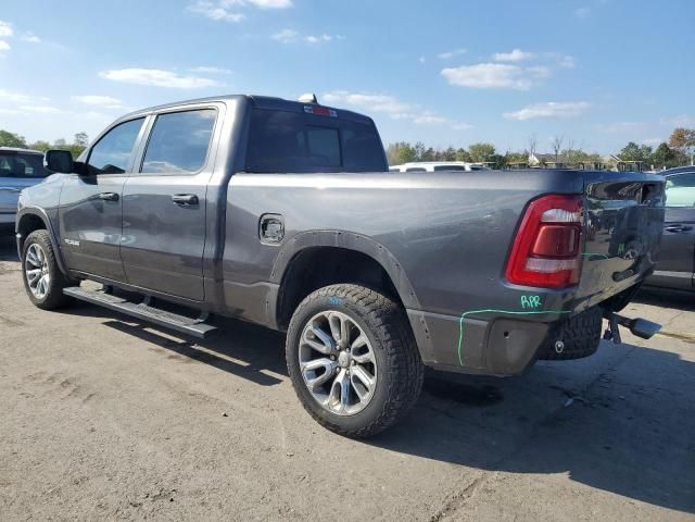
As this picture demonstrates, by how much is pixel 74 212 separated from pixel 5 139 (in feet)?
278

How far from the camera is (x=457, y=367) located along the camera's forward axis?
2732mm

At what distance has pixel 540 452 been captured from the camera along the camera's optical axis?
301cm

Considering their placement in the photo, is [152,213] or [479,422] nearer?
[479,422]

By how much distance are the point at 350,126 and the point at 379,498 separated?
3.15m

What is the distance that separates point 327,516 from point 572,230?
1652mm

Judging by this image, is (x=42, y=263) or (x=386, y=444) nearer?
(x=386, y=444)

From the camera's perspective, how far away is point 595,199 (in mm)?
2566

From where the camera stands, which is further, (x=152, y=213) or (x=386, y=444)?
(x=152, y=213)

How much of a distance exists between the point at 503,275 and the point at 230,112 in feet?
7.44

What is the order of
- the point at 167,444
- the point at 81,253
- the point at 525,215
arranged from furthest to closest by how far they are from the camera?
the point at 81,253 → the point at 167,444 → the point at 525,215

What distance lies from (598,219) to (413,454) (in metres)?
1.53

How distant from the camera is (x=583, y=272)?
8.29ft

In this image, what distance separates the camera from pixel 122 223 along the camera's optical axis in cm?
442

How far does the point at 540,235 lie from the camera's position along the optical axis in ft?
7.91

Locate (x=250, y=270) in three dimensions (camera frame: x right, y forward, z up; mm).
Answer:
(-613, 3477, -58)

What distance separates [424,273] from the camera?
2.70m

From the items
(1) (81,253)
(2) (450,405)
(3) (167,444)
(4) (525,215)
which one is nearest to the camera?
(4) (525,215)

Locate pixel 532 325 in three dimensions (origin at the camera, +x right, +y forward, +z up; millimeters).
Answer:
(831, 2471, -290)

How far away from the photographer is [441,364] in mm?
2770

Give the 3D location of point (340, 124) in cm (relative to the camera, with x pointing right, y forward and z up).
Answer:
(-6, 465, 115)

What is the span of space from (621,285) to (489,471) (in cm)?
128

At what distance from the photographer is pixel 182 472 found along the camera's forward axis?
2.71 m
